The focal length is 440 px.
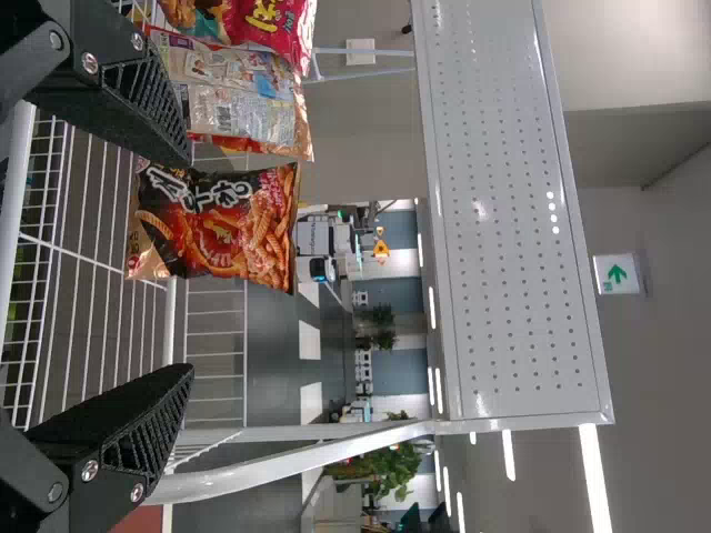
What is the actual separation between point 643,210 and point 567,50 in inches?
44.93

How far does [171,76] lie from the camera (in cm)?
51.8

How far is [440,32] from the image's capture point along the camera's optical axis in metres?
0.636

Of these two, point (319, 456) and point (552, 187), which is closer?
point (319, 456)

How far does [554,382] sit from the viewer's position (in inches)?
20.42

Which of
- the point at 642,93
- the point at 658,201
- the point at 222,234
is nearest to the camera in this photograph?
the point at 222,234

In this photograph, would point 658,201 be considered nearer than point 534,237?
No

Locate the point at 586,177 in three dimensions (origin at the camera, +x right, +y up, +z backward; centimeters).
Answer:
(116.6, 45.1, -225.0)

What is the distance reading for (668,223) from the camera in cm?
224.3

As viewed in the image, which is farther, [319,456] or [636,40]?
[636,40]

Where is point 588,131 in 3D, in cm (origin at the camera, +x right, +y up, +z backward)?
(95.0, 55.4, -181.4)

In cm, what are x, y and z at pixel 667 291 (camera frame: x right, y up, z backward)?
(160.9, -14.5, -227.7)

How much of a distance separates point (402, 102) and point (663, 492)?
7.514 feet

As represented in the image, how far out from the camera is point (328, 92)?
177.6 centimetres

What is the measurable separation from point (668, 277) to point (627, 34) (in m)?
1.244

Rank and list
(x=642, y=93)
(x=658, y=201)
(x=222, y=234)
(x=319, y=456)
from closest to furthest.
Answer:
(x=319, y=456), (x=222, y=234), (x=642, y=93), (x=658, y=201)

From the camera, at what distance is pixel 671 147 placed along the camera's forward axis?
6.421 feet

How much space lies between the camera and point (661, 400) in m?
2.236

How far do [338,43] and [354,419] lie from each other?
6.922m

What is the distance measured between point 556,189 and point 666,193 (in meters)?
2.139

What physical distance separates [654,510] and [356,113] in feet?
7.992

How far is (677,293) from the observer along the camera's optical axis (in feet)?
7.272

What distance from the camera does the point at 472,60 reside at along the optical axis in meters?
0.627
